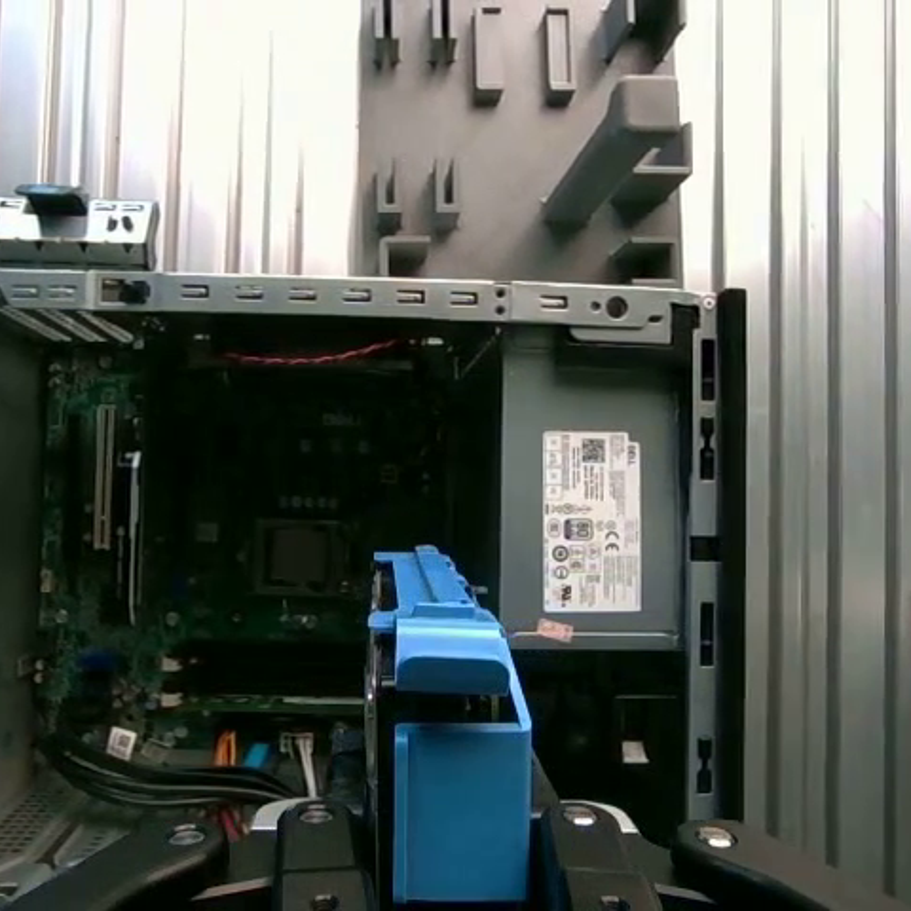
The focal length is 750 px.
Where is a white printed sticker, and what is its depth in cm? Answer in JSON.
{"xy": [593, 469], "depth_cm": 32.3}
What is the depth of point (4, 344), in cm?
40.7
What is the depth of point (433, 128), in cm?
48.2
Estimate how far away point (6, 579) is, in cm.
41.8
